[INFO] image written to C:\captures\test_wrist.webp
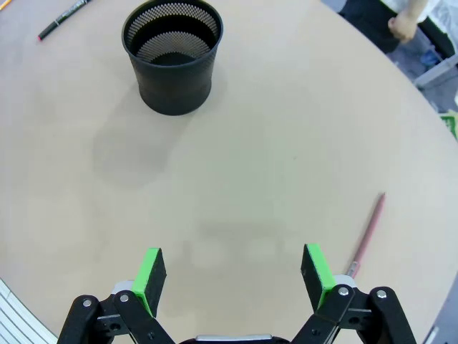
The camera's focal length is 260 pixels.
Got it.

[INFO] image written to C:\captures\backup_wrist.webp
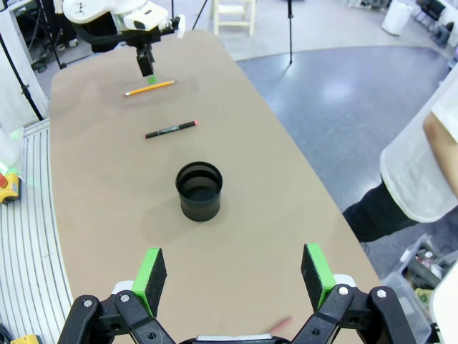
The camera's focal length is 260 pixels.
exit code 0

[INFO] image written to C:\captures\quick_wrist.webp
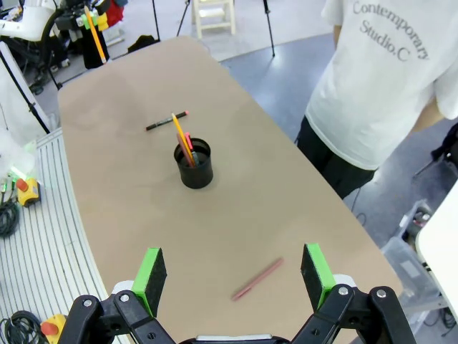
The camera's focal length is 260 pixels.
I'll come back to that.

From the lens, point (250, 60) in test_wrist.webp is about 29.6 cm away.
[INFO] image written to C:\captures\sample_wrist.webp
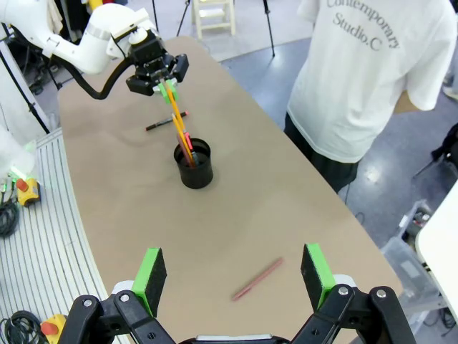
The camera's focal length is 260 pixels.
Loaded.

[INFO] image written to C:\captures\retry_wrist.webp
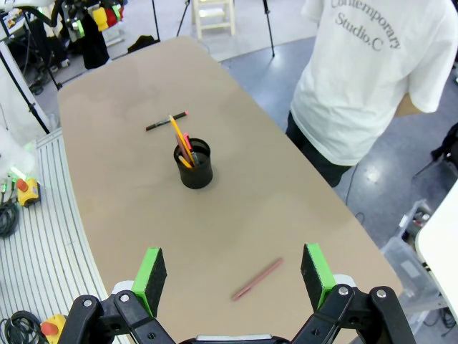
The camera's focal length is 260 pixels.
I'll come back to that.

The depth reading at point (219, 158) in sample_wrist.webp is 68.2 cm.
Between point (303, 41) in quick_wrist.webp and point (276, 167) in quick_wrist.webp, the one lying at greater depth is point (303, 41) in quick_wrist.webp.
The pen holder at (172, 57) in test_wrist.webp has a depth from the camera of 27.3 cm.
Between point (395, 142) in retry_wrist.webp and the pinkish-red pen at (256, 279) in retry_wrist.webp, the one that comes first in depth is the pinkish-red pen at (256, 279) in retry_wrist.webp.
